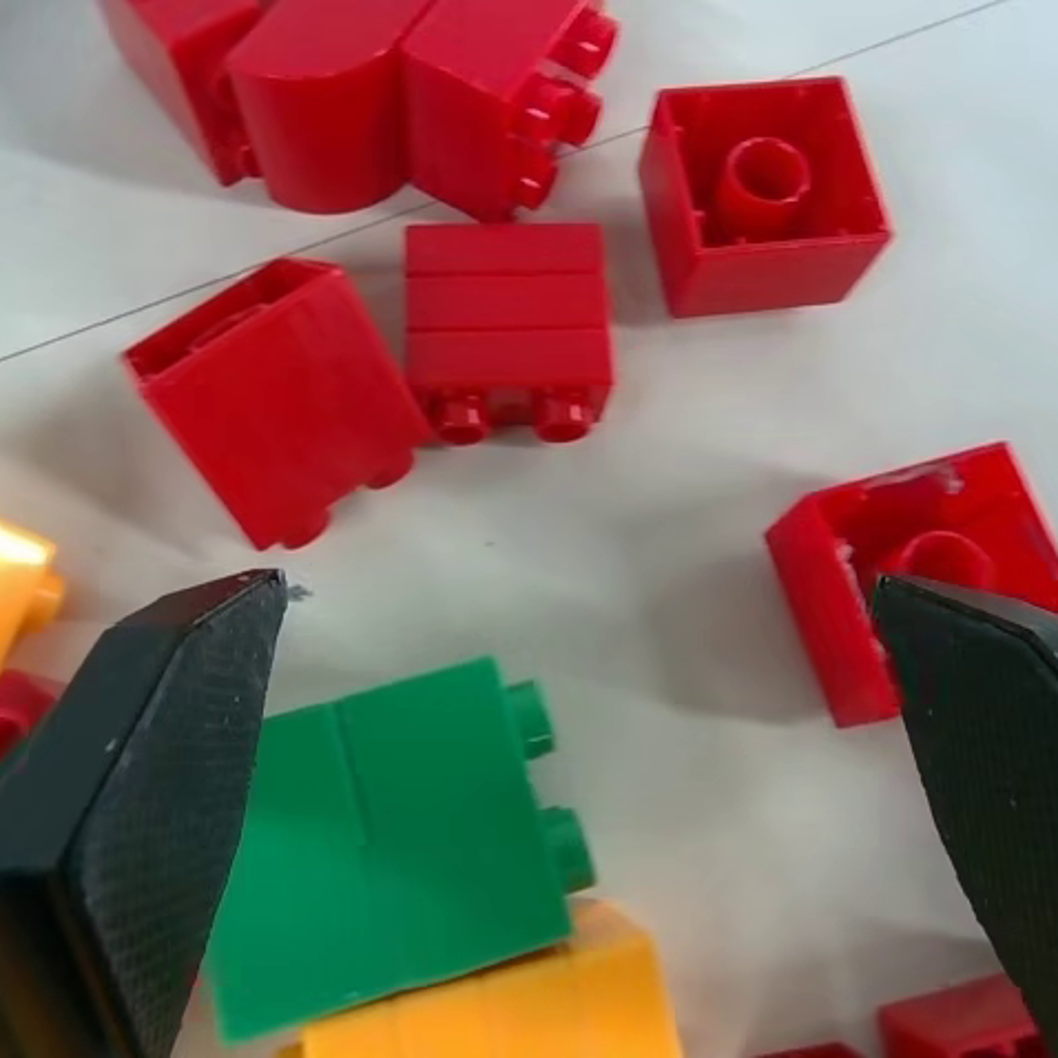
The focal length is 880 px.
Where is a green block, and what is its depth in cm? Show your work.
Position in the image: (397, 848)
Edges: (334, 700), (415, 985)
Size in the image = sqrt((415 - 334)^2 + (985 - 700)^2) = 296 px
Real size ≈ 3.4 cm
Depth = focal length * real size / size in the image = 880 * 3.4 / 296 = 10.1 cm
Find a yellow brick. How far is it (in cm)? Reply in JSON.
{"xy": [492, 1019], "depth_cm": 9.8}
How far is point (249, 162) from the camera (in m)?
0.155
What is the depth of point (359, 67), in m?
0.131
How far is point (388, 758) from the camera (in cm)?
10.6
